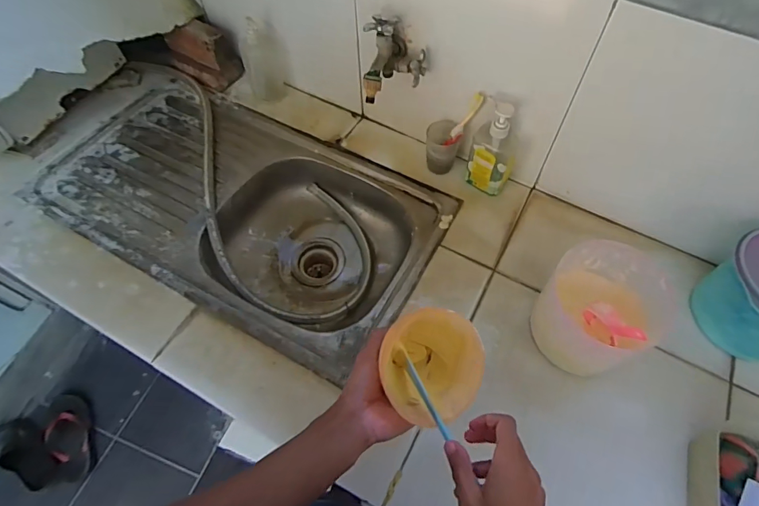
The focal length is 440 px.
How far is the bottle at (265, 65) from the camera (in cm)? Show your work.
Opposite edges: (254, 18), (273, 102)
Real size ≈ 18.4 cm
Apparent size = √((273 - 254)² + (102 - 18)²) = 86 px
Depth = focal length · real size / apparent size = 440 · 18.4 / 86 = 94.1 cm
